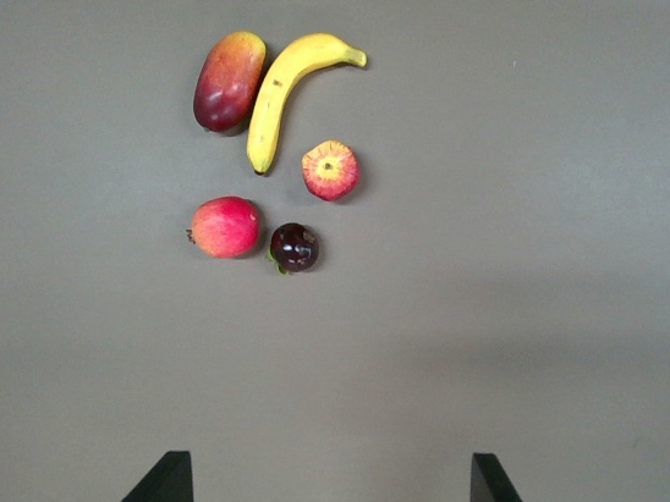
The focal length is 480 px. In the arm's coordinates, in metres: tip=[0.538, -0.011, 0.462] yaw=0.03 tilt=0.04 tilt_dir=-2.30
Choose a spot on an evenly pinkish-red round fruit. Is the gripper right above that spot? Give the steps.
Evenly pinkish-red round fruit: pixel (225, 225)
Going straight down, the gripper lands at: (363, 303)
Error right in the picture: about -0.158 m
Error up in the picture: about 0.105 m
Picture right, in the arm's axes = (cos(yaw), sin(yaw)) = (cos(0.03), sin(0.03)) = (1.000, 0.030)
Picture up, in the arm's axes = (-sin(yaw), cos(yaw)) = (-0.030, 1.000)
Move = error right * picture right + error up * picture up = -0.158 * (1.000, 0.030) + 0.105 * (-0.030, 1.000) = (-0.161, 0.100) m
Goal = tip + move = (0.538, -0.011) + (-0.161, 0.100) = (0.377, 0.089) m
Length of the move = sqrt((-0.161)^2 + 0.100^2) = 0.190 m
Lined up (within 0.02 m)? 0.190 >= 0.02, so no
